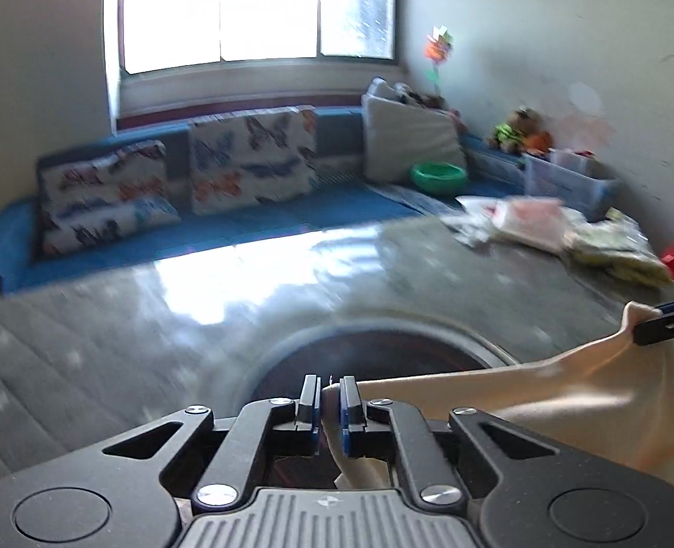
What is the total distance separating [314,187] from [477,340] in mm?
1554

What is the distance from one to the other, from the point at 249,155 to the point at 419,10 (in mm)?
1906

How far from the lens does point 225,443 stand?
0.078 m

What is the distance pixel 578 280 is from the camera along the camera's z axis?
481mm

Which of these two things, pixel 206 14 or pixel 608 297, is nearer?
pixel 608 297

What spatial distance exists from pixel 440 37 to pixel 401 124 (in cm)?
71.0

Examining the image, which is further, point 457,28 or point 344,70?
point 344,70

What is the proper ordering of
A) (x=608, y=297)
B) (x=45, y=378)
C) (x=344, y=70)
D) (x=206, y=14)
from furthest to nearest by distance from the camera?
1. (x=344, y=70)
2. (x=206, y=14)
3. (x=608, y=297)
4. (x=45, y=378)

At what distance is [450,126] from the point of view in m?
2.091

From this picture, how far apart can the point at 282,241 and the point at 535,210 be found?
1.337 feet

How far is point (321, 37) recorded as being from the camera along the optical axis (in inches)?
98.44

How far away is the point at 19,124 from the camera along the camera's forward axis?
1.295 meters

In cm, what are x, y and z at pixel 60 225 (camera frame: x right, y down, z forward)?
(-115.4, -21.8, 129.1)

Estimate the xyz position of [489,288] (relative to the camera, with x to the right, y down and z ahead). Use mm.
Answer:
(194, 17, 461)

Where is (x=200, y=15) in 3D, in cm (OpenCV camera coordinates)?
(-92.9, -180.5, 209.4)

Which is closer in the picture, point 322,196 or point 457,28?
point 322,196

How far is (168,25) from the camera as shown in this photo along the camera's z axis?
2.030 meters

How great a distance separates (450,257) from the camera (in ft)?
1.745

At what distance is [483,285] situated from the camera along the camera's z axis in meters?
0.468

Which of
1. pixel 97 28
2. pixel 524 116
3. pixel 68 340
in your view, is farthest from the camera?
pixel 524 116

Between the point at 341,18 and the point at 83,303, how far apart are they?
114.75 inches

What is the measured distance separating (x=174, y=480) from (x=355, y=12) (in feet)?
10.573

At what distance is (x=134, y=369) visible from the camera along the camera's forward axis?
0.322 meters
